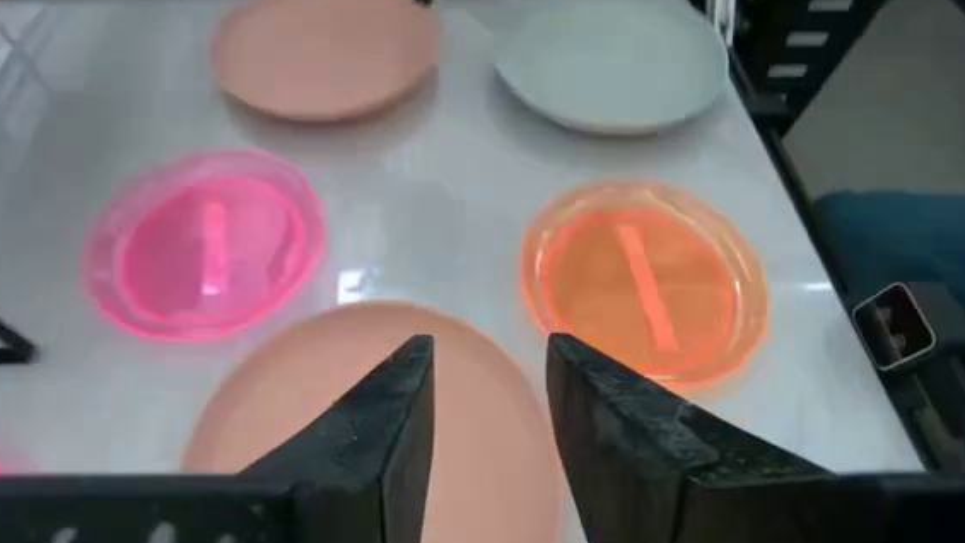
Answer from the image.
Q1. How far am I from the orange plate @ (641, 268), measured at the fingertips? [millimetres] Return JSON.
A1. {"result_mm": 287}

